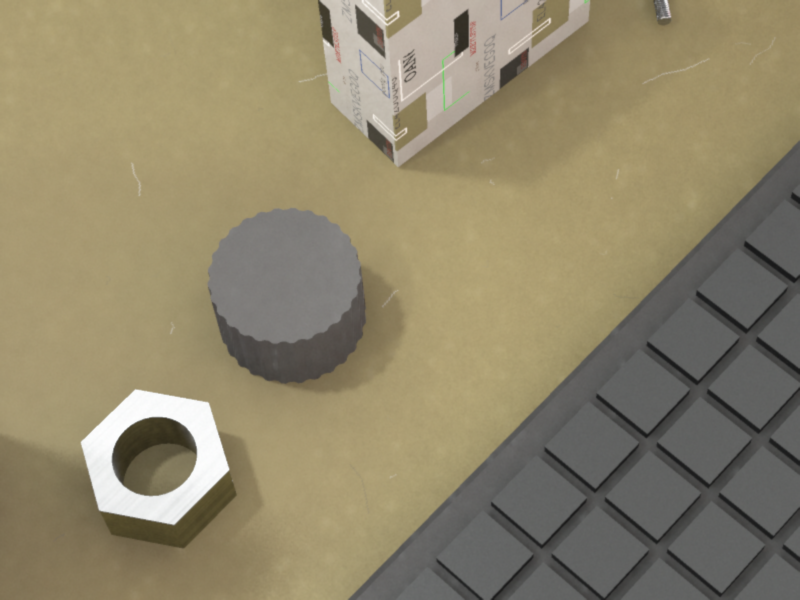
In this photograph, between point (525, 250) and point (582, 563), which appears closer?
point (582, 563)

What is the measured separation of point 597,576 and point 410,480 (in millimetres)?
56

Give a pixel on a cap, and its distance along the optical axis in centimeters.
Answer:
[288,295], 46.7 centimeters

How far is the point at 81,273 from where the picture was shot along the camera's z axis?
1.638 ft

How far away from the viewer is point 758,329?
469mm

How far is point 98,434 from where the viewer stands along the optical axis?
0.459 metres

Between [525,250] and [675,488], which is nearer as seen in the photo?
[675,488]

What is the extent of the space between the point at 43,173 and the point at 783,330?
0.201 m

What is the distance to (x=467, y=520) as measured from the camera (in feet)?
1.472

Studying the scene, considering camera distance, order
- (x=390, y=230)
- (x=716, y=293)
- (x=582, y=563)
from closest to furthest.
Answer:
1. (x=582, y=563)
2. (x=716, y=293)
3. (x=390, y=230)

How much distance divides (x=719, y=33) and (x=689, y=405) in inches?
4.76

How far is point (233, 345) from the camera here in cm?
47.5

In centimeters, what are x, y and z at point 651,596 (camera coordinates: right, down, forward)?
(5.8, 6.8, 43.5)

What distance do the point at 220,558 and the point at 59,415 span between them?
0.189 feet

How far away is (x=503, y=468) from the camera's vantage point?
45.4 centimetres

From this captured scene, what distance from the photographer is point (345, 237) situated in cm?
47.4

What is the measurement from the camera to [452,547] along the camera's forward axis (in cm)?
44.3

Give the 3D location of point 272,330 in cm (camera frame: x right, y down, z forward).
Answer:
(-3.1, 0.7, 46.3)
